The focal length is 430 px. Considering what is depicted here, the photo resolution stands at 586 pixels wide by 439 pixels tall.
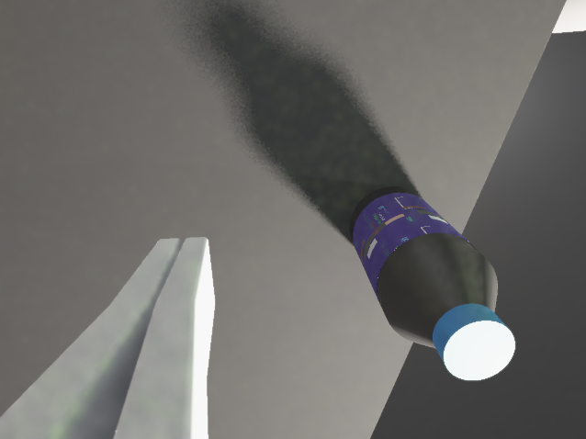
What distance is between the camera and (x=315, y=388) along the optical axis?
36.2 centimetres

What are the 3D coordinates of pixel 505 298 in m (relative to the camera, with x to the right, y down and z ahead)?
(0.617, 0.230, 1.250)

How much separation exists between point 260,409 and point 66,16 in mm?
321

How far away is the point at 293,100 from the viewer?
279 millimetres

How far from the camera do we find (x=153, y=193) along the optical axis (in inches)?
11.65

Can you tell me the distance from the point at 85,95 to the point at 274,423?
29.8 cm

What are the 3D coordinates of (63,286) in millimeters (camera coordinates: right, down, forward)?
(-169, 49, 317)

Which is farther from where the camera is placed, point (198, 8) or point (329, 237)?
point (329, 237)

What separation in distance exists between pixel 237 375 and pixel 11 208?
0.21 meters

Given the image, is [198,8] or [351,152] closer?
[198,8]

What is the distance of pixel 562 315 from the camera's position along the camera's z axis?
4.201 feet

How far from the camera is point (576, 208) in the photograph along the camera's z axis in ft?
3.81

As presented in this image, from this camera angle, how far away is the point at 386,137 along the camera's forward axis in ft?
0.95

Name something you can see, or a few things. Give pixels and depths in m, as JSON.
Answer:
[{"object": "bottle", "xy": [431, 282], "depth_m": 0.200}]

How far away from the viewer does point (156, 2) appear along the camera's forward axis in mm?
255

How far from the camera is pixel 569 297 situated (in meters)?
1.26

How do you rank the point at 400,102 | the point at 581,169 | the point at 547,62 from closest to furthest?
1. the point at 400,102
2. the point at 547,62
3. the point at 581,169

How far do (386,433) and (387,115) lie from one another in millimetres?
1384
